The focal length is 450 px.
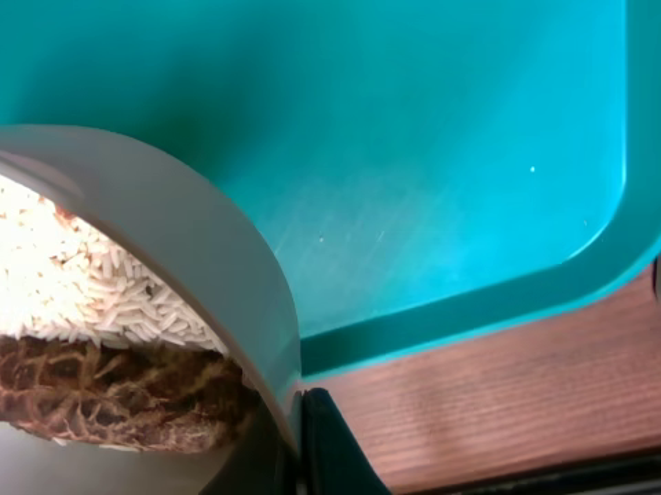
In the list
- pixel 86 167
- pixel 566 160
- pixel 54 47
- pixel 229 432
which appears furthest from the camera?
pixel 566 160

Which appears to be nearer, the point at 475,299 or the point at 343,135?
the point at 343,135

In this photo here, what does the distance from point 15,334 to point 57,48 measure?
0.102 m

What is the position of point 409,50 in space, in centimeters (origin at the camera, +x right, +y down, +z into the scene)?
(2.7, -6.8, 15.6)

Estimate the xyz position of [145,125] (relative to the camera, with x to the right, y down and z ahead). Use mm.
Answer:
(-69, -45, 161)

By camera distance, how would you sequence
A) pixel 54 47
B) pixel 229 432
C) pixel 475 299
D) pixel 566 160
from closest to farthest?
1. pixel 229 432
2. pixel 54 47
3. pixel 566 160
4. pixel 475 299

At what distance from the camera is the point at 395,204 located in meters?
0.184

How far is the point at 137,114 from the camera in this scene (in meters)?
0.159

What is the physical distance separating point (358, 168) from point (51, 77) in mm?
116

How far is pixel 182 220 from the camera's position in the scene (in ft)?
0.238

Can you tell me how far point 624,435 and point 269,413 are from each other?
27.6cm

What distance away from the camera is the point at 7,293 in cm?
9.8

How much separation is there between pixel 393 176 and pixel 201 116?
76 millimetres

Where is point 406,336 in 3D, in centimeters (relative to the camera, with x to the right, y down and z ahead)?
(3.4, 4.0, 20.5)

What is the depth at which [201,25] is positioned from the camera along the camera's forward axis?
0.481ft

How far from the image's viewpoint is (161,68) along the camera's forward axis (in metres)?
0.152

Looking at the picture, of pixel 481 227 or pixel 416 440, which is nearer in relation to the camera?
pixel 481 227

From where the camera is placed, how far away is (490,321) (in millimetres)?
200

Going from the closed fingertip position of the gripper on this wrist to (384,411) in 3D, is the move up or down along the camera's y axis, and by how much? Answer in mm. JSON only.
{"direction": "down", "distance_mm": 57}

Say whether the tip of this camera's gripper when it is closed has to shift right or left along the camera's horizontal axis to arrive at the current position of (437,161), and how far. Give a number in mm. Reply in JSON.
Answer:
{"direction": "right", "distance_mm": 49}

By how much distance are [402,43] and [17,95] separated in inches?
5.44

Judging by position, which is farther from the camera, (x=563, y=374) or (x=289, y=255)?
(x=563, y=374)

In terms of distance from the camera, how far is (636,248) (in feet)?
0.617

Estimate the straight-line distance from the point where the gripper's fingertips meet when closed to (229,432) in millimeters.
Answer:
25

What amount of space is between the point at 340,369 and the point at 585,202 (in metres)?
0.126

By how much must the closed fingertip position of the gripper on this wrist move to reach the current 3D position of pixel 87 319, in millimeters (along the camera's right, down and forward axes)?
(-48, -17, 5)

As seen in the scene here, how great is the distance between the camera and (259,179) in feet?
0.573
